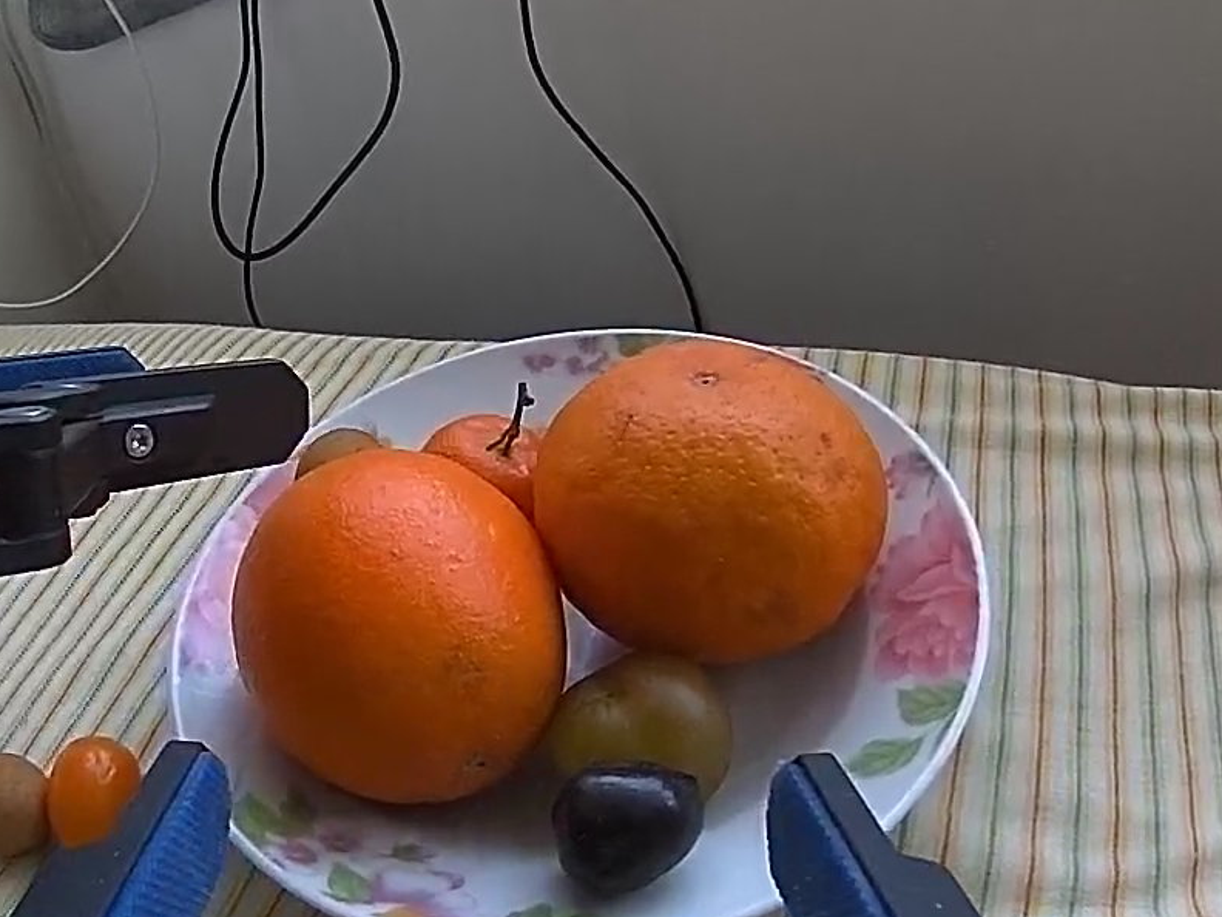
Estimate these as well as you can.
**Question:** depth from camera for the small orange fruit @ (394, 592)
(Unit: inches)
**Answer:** Approximately 6.3in.

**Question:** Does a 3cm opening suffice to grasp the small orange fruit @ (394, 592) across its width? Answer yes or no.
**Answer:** No

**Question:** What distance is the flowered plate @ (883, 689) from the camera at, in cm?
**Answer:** Close to 17.2cm.

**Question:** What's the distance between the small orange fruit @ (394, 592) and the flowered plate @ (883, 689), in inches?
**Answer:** Roughly 3.8in.

